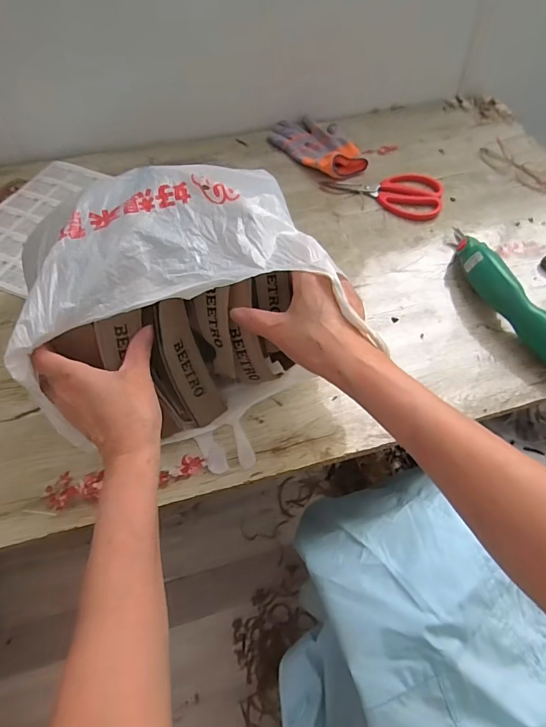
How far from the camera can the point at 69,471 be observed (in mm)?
411

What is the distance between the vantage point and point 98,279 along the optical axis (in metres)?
0.342

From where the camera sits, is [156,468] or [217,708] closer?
[156,468]

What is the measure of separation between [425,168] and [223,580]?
34.14 inches

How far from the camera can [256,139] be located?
2.423 ft

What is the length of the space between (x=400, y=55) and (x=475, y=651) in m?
0.880

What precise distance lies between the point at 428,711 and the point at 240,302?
37.4cm

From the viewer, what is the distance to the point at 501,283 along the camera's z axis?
509 millimetres

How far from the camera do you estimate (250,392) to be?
1.522ft

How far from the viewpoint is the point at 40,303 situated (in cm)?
32.9

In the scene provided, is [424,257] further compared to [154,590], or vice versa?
[424,257]

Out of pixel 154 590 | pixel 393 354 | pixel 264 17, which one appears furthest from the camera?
pixel 264 17

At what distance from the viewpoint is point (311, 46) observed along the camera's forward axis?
27.71 inches

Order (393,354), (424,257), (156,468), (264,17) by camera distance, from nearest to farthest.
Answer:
(156,468)
(393,354)
(424,257)
(264,17)

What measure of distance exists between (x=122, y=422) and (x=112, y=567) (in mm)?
99

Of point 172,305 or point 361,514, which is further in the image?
point 361,514

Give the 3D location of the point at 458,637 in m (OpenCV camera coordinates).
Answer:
(0.158, 0.235, 0.355)

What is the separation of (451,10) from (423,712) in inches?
37.74

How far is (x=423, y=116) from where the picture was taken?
2.623 ft

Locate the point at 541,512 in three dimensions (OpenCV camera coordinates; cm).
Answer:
(15.6, 8.7, 24.2)

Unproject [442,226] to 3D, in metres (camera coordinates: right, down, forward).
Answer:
(0.255, -0.207, 0.626)

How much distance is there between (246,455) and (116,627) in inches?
7.40

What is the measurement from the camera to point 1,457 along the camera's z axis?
418 mm
